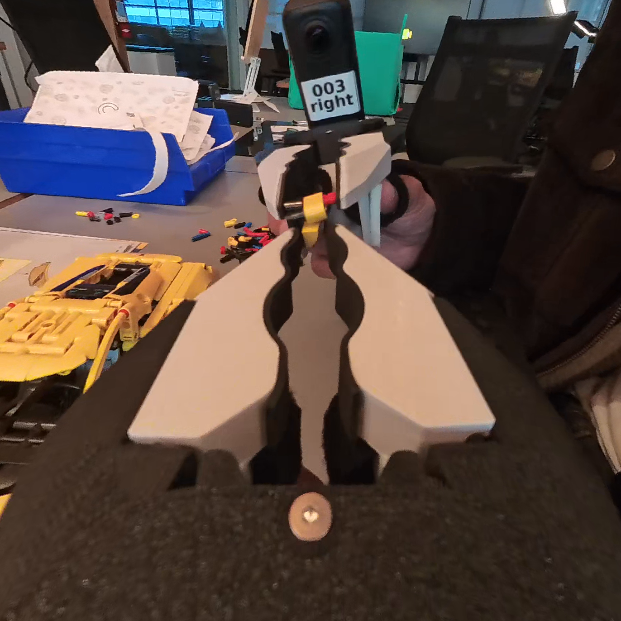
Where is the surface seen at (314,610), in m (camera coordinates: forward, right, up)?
(0.047, 0.001, -0.034)

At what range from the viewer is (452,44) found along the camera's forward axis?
3.612 ft

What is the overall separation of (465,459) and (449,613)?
0.02 m

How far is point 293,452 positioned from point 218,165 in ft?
1.59

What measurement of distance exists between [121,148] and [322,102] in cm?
32.7

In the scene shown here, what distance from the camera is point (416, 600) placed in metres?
0.05

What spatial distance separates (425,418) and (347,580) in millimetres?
29

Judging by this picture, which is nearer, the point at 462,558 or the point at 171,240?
the point at 462,558

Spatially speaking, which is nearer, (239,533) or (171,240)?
(239,533)

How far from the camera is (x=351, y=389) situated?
7.6cm

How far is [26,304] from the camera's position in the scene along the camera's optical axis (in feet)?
0.71

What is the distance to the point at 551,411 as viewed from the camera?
70mm

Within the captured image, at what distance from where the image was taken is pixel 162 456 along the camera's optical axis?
0.07m

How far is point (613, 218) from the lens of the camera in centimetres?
22.4

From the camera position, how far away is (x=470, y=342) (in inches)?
3.28

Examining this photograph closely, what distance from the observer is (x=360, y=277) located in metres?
0.10

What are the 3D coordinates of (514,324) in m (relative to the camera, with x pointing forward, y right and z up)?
(0.304, 0.170, -0.009)

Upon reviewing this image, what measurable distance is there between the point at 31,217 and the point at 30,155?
94 mm

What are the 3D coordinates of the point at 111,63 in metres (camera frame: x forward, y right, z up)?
(0.550, -0.323, 0.404)

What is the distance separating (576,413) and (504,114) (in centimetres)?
100.4
